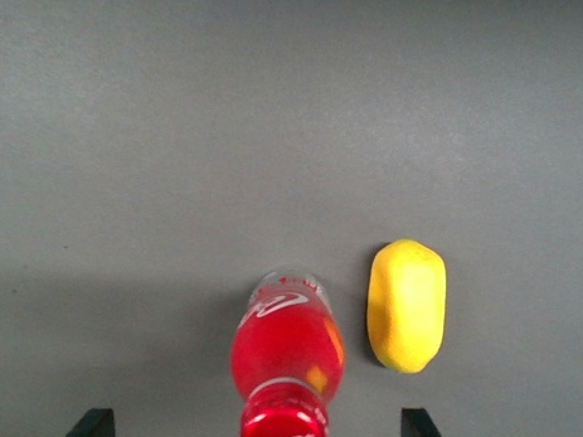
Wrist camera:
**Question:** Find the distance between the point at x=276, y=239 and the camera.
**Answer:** 12.6 inches

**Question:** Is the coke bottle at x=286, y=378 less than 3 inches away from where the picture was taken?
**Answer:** no

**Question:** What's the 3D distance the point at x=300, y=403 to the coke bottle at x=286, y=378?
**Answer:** 0.6 inches

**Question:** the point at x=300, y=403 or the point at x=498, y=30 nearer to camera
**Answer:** the point at x=300, y=403

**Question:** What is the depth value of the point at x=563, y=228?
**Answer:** 12.7 inches

